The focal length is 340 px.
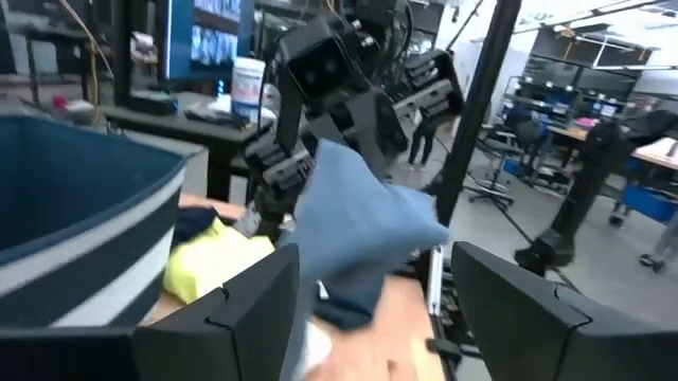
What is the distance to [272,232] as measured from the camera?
778 millimetres

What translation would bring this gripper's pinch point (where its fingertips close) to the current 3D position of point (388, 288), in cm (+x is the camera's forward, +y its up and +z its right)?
(63.3, -18.6, 9.0)

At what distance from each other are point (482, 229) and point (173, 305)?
3717mm

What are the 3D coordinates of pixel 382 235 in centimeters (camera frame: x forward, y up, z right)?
(17.2, -2.1, 2.1)

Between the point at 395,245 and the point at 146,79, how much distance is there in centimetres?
120.6

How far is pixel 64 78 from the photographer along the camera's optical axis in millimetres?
4128

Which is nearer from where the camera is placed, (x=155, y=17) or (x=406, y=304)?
(x=406, y=304)

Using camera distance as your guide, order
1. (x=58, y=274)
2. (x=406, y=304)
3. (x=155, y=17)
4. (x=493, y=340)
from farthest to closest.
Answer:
(x=155, y=17) > (x=406, y=304) > (x=58, y=274) > (x=493, y=340)

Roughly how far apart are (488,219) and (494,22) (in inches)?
151.51

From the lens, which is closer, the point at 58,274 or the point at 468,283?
the point at 468,283

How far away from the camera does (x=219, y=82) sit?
129.3cm

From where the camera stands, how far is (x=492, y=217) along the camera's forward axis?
4.188 m

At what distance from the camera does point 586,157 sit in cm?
70.3

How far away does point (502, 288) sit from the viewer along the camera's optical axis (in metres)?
0.077

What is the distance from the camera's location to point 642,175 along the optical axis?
3.964 m

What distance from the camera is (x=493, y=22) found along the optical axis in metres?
0.591

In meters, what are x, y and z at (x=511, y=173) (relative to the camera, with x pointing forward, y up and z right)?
(5.600, 0.340, 2.775)

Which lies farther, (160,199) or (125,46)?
(125,46)

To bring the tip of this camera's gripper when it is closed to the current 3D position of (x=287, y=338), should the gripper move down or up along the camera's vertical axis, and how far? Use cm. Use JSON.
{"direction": "down", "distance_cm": 1.9}

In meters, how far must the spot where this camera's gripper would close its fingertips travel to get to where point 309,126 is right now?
0.173

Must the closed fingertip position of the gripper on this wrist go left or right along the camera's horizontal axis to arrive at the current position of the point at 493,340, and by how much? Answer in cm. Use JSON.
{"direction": "right", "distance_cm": 2.7}

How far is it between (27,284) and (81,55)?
5254 mm

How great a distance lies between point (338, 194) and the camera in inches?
7.19

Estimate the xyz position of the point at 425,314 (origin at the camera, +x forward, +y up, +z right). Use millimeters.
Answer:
(685, -242, 167)

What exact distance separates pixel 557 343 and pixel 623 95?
661.3 cm

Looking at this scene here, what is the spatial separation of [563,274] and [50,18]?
243.60 inches

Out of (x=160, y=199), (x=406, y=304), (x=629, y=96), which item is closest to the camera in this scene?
(x=160, y=199)
